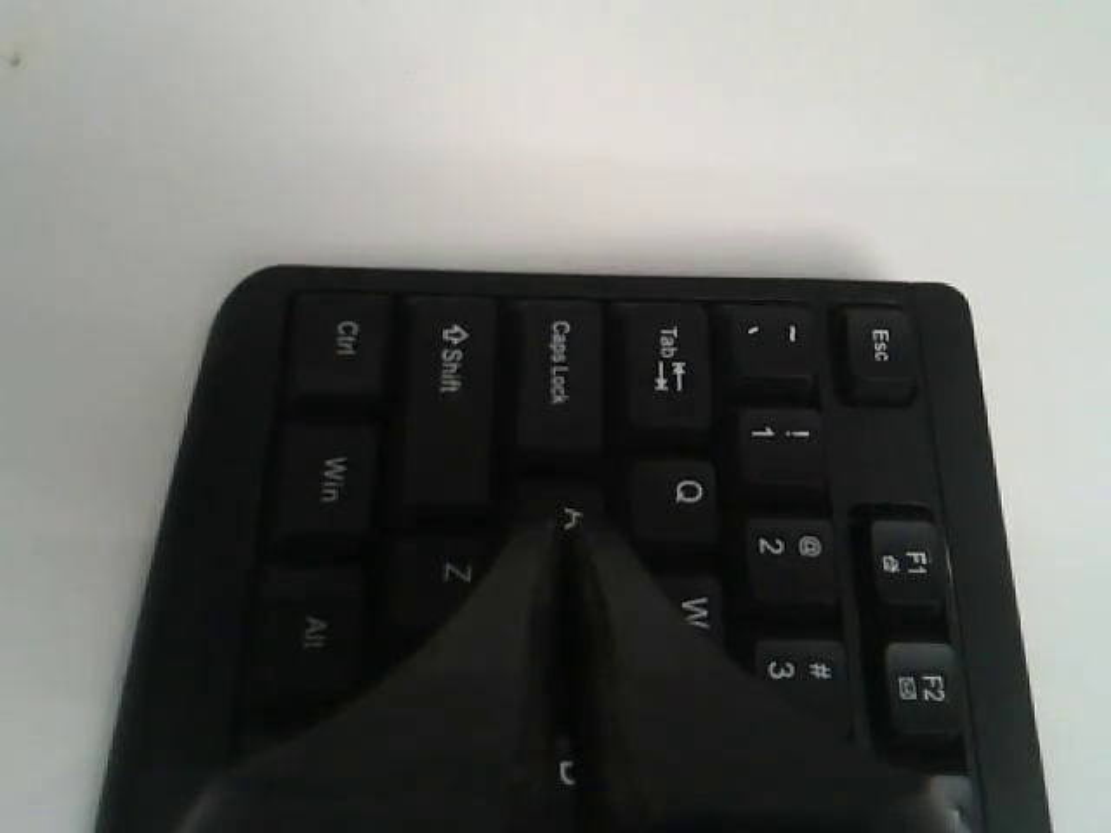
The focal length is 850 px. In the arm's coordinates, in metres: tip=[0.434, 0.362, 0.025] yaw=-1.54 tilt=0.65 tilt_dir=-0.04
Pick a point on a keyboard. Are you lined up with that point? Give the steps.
Keyboard: at (453, 401)
Where the gripper would land if lowered vertically: (549, 624)
Gap right in the image ≈ -0.018 m
Gap up in the image ≈ 0.036 m
Image right, in the arm's axes = (cos(yaw), sin(yaw)) = (cos(-1.54), sin(-1.54)) = (0.031, -1.000)
Image up, in the arm's axes = (-sin(yaw), cos(yaw)) = (1.000, 0.031)
Move = gap right · image right + gap up · image up = -0.018 · (0.031, -1.000) + 0.036 · (1.000, 0.031) = (0.035, 0.019) m
Goal = tip + move = (0.434, 0.362) + (0.035, 0.019) = (0.469, 0.381) m
Length of the move = √(0.035² + 0.019²) = 0.040 m
Lined up (within 0.02 m)? 0.040 ≥ 0.02, so no
